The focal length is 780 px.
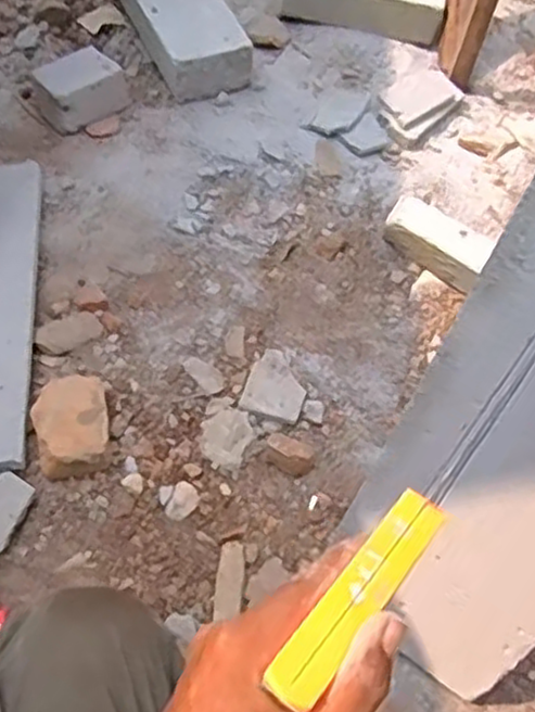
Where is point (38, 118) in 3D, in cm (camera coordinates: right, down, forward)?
(-34.0, -35.2, 114.7)

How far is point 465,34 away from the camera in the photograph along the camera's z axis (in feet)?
4.010

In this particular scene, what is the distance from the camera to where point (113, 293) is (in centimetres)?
100.7

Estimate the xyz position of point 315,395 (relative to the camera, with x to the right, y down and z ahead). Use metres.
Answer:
(0.058, 0.049, 0.959)

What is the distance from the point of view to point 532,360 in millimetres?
555

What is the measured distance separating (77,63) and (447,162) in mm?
564

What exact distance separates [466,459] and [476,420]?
3.9 centimetres

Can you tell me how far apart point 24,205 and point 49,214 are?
35 mm

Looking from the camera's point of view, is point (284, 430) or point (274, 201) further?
point (274, 201)

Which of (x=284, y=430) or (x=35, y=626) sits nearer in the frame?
(x=35, y=626)

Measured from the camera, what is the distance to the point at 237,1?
4.309 feet

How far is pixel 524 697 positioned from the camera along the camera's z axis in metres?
0.800

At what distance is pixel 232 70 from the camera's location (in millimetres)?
1181

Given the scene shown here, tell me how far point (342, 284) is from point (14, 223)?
0.444 metres

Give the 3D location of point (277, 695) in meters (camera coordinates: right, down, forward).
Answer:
(0.004, 0.127, 0.292)

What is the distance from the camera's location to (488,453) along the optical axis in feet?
2.009

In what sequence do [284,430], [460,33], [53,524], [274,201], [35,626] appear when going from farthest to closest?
1. [460,33]
2. [274,201]
3. [284,430]
4. [53,524]
5. [35,626]

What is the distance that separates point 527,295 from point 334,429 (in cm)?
44.1

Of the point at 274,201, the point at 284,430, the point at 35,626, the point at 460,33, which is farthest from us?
the point at 460,33

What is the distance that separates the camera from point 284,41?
50.77 inches

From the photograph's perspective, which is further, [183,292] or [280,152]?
[280,152]

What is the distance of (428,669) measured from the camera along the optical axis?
2.544 feet

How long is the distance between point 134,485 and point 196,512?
77mm
